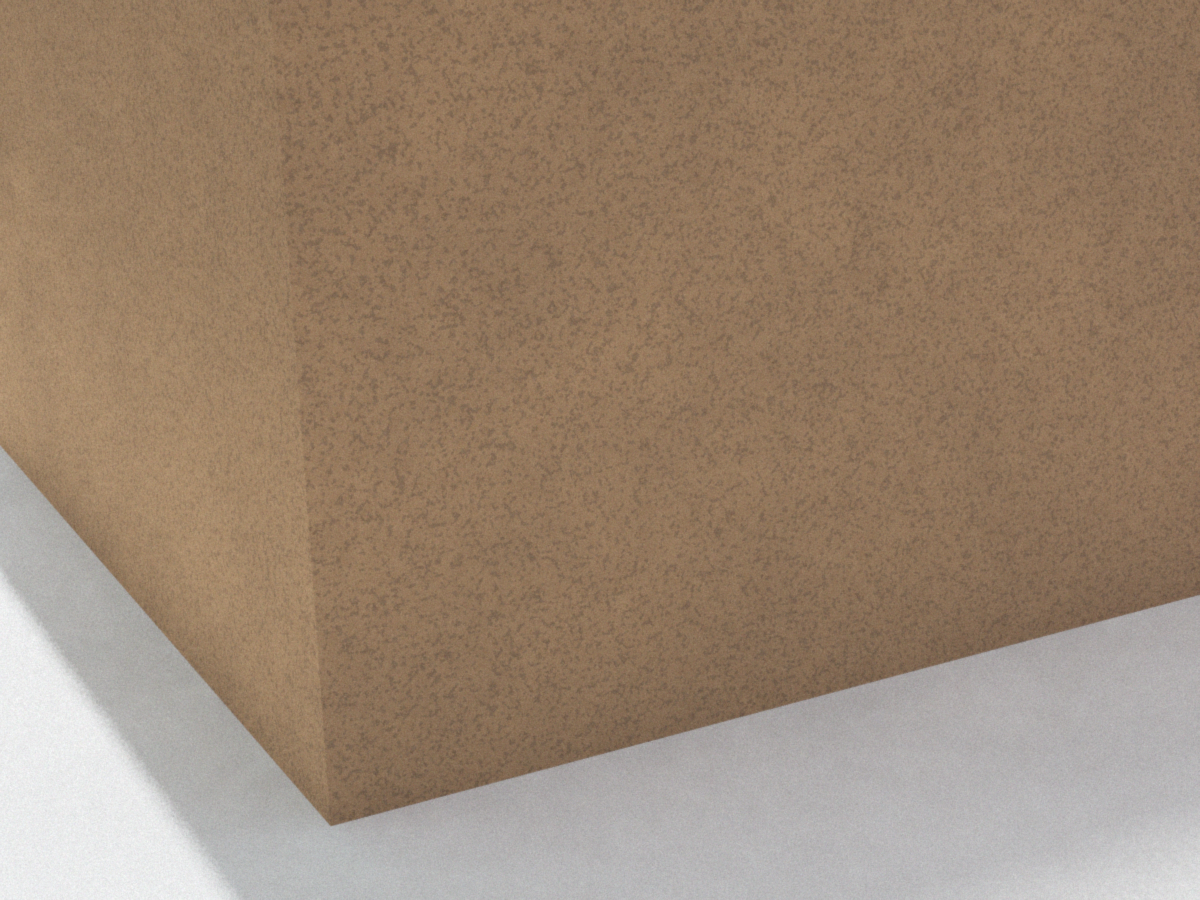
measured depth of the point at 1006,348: 62.4 cm.
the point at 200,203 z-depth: 56.4 cm.
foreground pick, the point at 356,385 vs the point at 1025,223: The point at 356,385.
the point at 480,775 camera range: 57.5 cm.
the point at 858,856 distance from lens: 53.4 cm.
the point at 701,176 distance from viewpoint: 55.7 cm.
